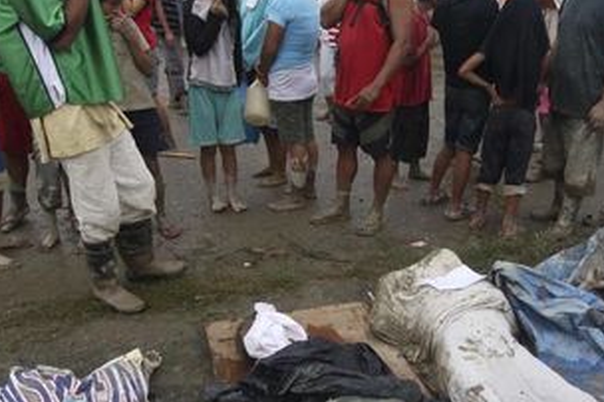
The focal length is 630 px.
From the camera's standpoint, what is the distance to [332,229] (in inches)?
186

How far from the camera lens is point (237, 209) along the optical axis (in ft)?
16.6

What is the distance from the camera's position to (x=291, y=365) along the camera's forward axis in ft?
8.51

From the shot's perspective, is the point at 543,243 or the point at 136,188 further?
the point at 543,243

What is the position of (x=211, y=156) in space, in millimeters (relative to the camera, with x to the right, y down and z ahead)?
(-660, -317, 5048)

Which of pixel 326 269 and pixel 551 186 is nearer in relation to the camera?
pixel 326 269

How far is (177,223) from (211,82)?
105 centimetres

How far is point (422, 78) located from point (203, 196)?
6.63 feet

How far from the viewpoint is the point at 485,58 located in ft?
14.1

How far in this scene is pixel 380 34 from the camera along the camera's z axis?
13.9ft

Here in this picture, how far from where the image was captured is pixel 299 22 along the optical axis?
453 centimetres

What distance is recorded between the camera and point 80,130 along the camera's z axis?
130 inches

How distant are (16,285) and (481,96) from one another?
128 inches

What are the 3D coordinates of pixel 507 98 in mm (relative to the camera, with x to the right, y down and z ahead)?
(1400, -682, 4246)

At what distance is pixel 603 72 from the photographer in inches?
162

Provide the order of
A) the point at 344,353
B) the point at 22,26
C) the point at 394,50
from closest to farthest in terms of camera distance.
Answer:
1. the point at 344,353
2. the point at 22,26
3. the point at 394,50

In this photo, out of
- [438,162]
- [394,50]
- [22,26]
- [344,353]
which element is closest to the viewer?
[344,353]

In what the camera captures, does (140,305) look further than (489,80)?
No

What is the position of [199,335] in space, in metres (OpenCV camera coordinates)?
(-0.53, 0.73, 3.42)

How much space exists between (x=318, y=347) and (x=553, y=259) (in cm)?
184

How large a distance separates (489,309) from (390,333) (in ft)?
1.74

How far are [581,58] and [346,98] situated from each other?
1.58m

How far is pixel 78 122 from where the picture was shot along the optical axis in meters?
3.29
